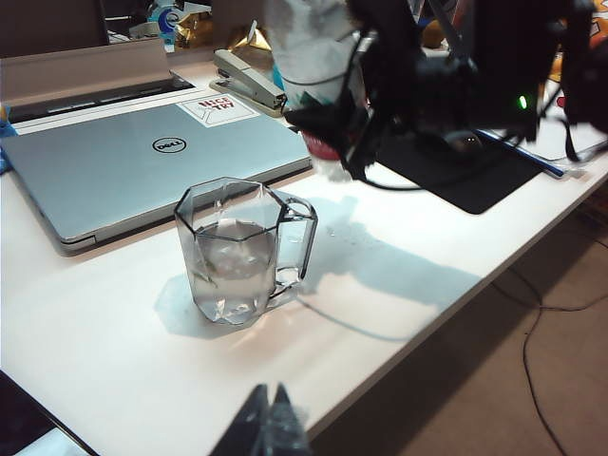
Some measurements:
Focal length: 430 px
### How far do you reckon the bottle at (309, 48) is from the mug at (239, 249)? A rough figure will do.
158 mm

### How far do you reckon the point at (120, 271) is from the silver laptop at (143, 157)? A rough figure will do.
170 mm

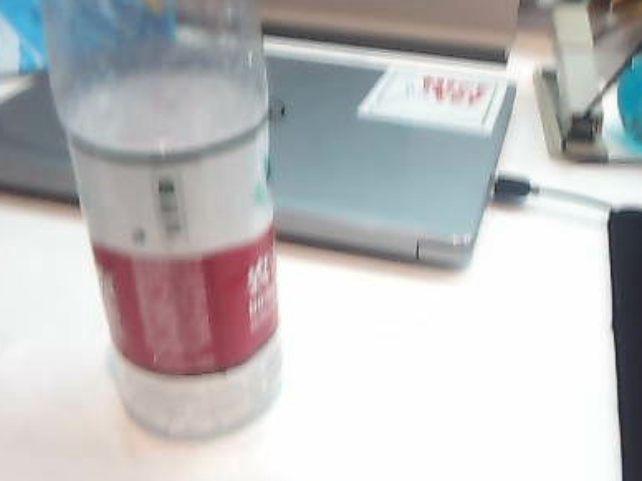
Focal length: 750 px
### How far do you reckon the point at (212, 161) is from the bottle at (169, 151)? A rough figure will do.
13 mm

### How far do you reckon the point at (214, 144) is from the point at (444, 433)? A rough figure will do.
148 mm

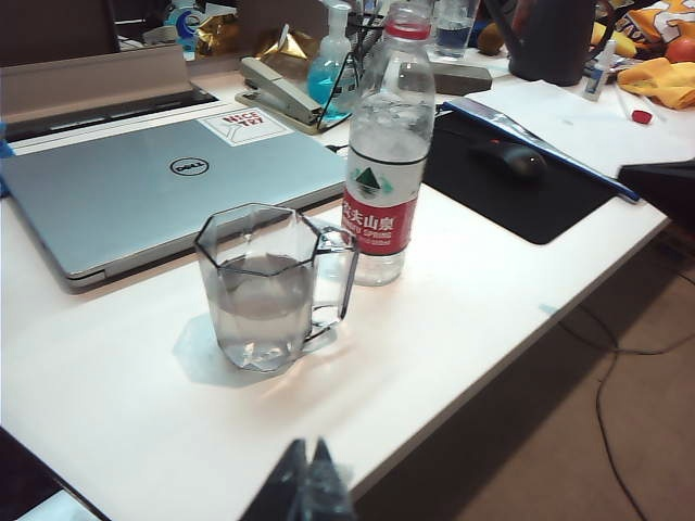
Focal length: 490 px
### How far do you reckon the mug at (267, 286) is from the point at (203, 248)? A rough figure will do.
46 mm

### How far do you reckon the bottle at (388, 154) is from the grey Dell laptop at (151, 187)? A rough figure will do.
263 mm

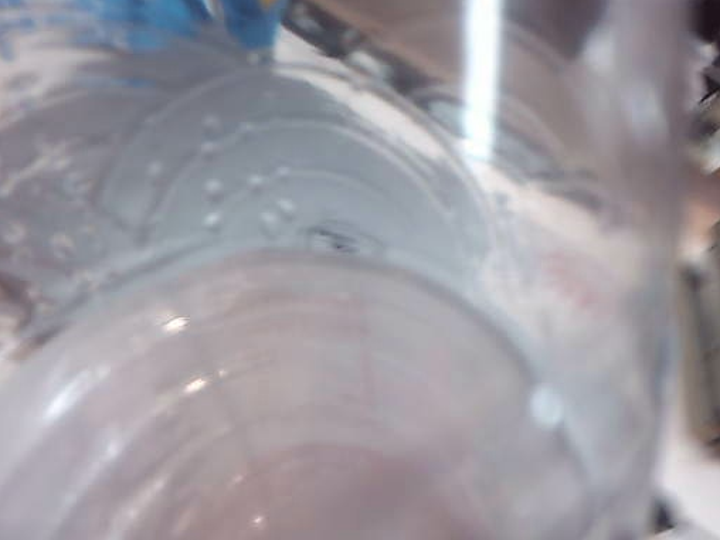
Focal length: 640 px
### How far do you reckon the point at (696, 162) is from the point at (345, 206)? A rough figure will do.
353 mm

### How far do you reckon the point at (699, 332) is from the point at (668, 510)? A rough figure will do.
133 mm

